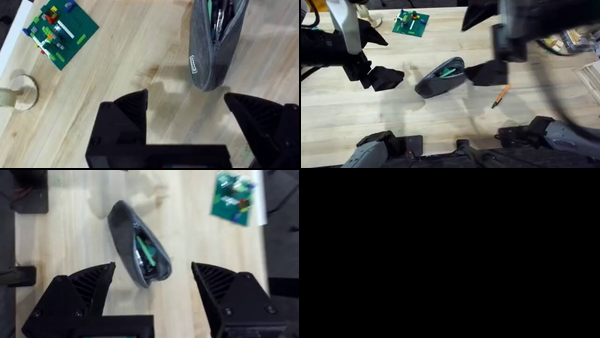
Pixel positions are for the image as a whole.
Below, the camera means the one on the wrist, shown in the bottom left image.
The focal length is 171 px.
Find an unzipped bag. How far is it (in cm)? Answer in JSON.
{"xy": [122, 223], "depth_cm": 41.6}
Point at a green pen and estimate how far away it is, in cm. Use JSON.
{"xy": [147, 251], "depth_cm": 45.9}
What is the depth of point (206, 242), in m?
0.562
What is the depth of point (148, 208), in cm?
51.0
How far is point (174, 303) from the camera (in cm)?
50.9
